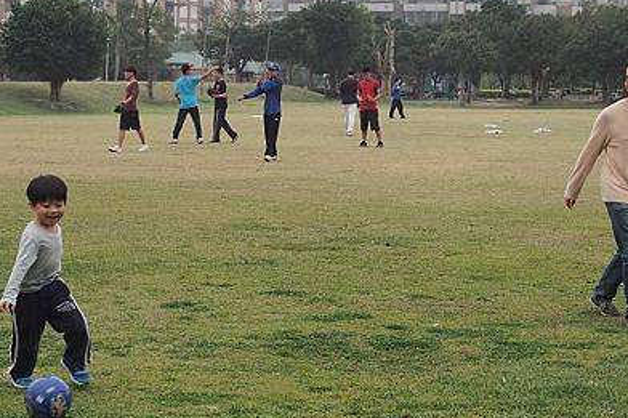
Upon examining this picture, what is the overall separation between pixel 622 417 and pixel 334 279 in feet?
16.7

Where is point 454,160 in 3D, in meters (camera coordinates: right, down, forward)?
(2.79, -0.96, 29.20)

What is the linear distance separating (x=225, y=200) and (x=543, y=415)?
1207 centimetres

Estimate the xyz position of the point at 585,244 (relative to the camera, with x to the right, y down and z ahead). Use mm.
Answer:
(2758, 358, 14931)

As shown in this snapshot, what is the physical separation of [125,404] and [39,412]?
608 millimetres

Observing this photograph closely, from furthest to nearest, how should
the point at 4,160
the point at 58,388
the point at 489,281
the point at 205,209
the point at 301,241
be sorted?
the point at 4,160 > the point at 205,209 > the point at 301,241 > the point at 489,281 > the point at 58,388

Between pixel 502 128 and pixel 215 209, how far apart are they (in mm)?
32436

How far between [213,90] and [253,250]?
20.2 metres

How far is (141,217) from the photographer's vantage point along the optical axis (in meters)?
17.1

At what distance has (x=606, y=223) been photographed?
16.9 meters

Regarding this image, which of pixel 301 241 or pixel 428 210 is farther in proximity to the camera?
pixel 428 210

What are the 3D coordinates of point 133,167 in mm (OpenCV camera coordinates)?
(-3197, -739, 25859)

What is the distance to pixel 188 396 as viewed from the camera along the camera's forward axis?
7888 mm

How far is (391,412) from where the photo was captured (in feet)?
24.9

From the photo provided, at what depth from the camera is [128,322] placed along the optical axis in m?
10.3

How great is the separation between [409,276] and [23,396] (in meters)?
5.30

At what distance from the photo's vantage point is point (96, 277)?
12295mm

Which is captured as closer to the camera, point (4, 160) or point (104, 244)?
point (104, 244)

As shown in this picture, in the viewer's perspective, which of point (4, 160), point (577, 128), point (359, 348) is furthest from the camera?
point (577, 128)

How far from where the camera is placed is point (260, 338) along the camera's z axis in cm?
959

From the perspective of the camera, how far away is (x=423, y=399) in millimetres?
7887

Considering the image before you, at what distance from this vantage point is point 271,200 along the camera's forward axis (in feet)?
63.7

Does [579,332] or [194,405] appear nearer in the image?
[194,405]
